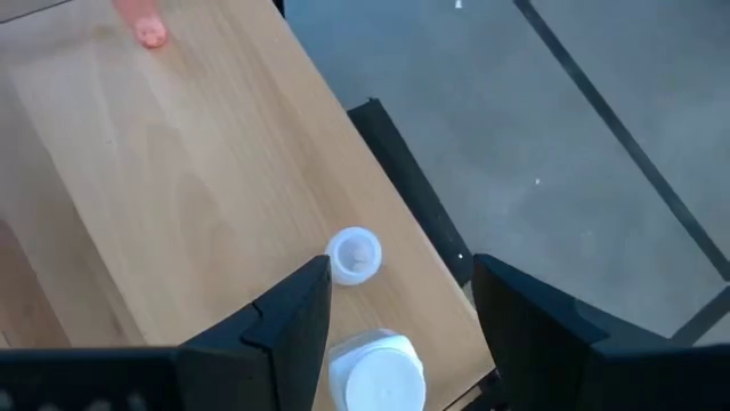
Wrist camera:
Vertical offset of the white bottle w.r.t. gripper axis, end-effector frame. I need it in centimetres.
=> 8.1cm down
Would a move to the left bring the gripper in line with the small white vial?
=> yes
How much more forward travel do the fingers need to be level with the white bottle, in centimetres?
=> 4.1cm
